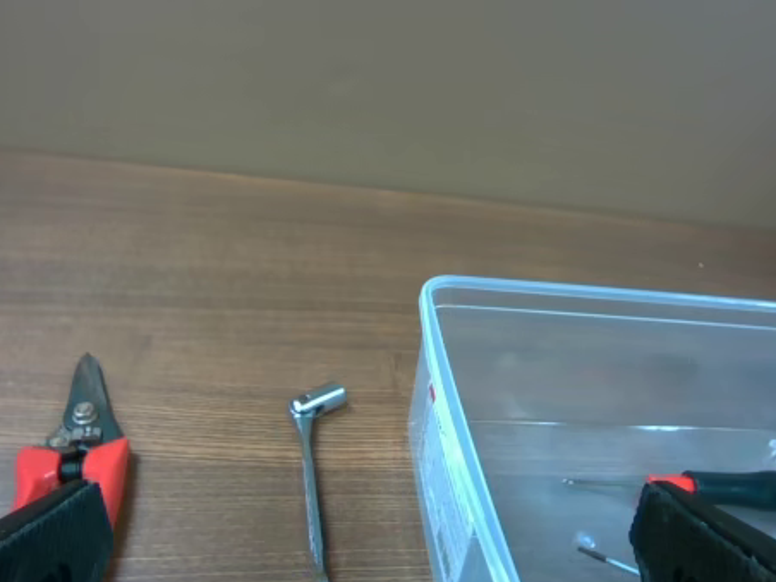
Gripper stays still; the screwdriver near <769, 490> moves. Left or right in the image to align? -> left
Along the horizontal axis of the image, is the screwdriver near <769, 490> left or right of the pliers near <86, 452>? -> right
If the robot picked up the wrench near <327, 397> and carried it over to the screwdriver near <769, 490>, would it move up or down in the image? -> down
